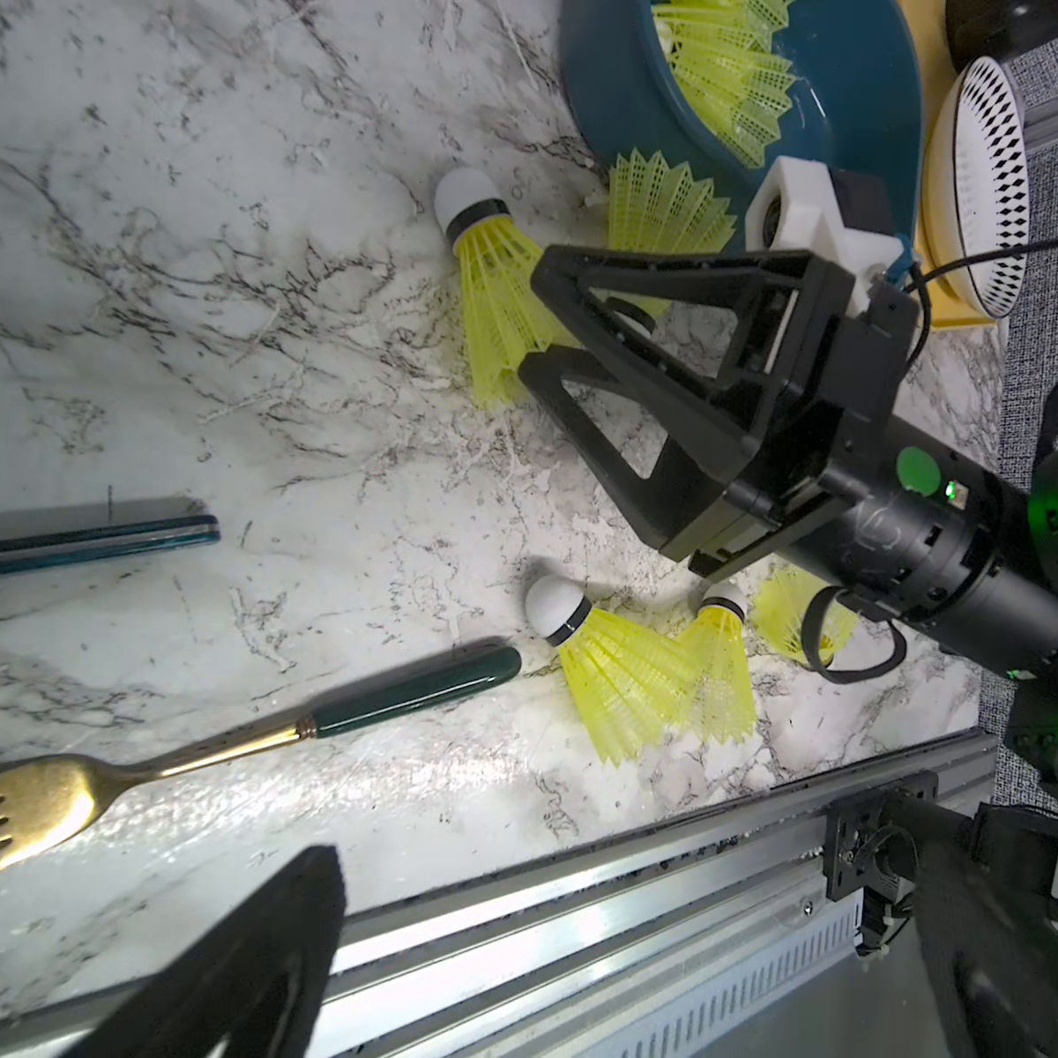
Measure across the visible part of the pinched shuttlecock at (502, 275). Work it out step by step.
Real size ≈ 7.0 cm
Edge pixels: (480, 173), (521, 361)
Apparent size = sqrt((521 - 480)^2 + (361 - 173)^2) = 192 px
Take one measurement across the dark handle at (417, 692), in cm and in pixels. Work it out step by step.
Real size ≈ 8.1 cm
Edge pixels: (313, 727), (520, 658)
Apparent size = sqrt((520 - 313)^2 + (727 - 658)^2) = 218 px
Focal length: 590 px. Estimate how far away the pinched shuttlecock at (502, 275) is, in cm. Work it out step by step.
Depth = focal length * real size / apparent size = 590 * 7.0 / 192 = 21.5 cm
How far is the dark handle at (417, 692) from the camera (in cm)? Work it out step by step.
Depth = focal length * real size / apparent size = 590 * 8.1 / 218 = 21.9 cm
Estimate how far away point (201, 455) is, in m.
0.185
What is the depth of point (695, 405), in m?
0.142
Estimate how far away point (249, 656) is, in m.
0.197
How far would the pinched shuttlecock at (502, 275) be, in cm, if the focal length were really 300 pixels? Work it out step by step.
Depth = focal length * real size / apparent size = 300 * 7.0 / 192 = 10.9 cm
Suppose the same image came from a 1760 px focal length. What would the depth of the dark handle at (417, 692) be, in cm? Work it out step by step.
Depth = focal length * real size / apparent size = 1760 * 8.1 / 218 = 65.4 cm
